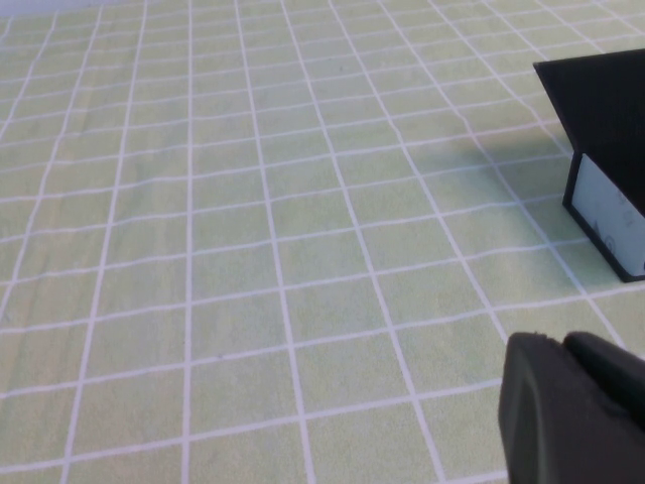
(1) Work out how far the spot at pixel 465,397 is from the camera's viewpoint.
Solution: The spot at pixel 465,397 sits about 25.8 centimetres away.
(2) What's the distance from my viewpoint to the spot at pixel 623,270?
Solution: Somewhere near 30.1 centimetres.
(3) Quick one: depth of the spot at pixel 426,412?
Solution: Its depth is about 25.4 centimetres.
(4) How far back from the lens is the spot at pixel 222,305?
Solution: Its depth is about 31.3 centimetres.
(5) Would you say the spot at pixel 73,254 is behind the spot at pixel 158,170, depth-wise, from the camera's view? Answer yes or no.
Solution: No.
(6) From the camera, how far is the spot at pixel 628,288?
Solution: Depth: 29.6 centimetres.
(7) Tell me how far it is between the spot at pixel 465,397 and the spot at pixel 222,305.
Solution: Around 12.9 centimetres, point to point.
